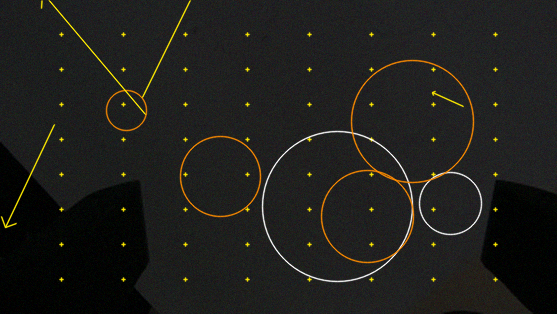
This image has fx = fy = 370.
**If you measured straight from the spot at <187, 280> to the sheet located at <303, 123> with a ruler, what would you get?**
183mm

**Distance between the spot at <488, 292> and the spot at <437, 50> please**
250mm

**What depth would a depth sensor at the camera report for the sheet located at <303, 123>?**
342mm

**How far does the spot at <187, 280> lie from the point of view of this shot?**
342mm

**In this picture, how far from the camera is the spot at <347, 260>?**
349mm

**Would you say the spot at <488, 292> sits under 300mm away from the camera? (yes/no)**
no

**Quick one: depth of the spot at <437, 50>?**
346mm

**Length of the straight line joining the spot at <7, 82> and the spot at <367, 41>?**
323mm

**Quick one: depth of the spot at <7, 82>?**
326mm

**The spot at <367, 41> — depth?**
342mm

